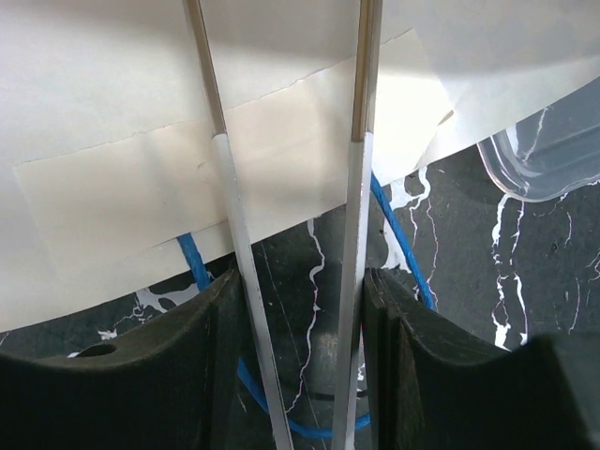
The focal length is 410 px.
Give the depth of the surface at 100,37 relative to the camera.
16.1 cm.

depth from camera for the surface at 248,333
18.0 cm.

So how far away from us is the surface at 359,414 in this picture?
18.4 cm.

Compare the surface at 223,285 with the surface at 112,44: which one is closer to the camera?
The surface at 223,285.

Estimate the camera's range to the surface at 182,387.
7.9 cm.

